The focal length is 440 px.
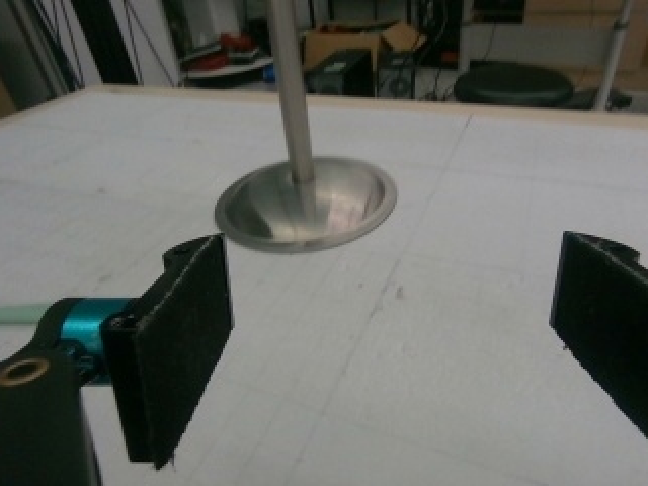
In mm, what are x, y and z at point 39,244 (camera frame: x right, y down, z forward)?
(-221, 1, 353)

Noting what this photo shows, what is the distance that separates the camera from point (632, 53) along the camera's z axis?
1.889m

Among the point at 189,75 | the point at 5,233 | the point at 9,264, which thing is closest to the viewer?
the point at 9,264

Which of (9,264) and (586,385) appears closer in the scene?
(586,385)

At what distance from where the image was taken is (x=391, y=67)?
5.838 ft

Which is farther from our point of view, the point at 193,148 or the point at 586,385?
the point at 193,148

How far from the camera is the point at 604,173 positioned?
34.9cm

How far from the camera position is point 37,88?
207.2 cm

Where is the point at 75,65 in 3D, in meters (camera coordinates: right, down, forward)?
(-0.733, -0.525, 1.333)

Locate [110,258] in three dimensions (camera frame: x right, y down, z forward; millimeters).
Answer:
(-154, 11, 327)

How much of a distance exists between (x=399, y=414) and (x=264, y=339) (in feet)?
0.282

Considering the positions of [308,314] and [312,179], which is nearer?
[308,314]

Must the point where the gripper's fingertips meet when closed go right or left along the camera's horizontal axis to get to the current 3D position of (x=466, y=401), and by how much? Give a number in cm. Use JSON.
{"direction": "right", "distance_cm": 5.1}

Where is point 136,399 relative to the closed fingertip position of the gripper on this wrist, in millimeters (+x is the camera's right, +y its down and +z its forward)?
(-42, 17, -45)

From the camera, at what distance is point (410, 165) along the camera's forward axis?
15.61 inches

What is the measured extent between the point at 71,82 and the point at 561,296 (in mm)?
1540

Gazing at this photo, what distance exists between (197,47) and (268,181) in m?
3.134

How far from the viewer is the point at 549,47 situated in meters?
1.747

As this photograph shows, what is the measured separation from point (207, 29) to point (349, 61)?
164.1 centimetres

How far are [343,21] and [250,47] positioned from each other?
0.856m

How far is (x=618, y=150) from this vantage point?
37.6 centimetres

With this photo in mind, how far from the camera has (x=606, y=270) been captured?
0.081m

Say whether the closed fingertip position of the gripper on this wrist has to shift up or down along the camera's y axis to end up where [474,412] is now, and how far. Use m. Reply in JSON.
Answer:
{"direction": "down", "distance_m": 0.070}

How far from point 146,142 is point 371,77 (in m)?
1.675

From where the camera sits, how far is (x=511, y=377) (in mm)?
207

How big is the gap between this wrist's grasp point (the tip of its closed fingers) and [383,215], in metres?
0.219

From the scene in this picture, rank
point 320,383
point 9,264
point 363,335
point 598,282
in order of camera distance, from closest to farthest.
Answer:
1. point 598,282
2. point 320,383
3. point 363,335
4. point 9,264
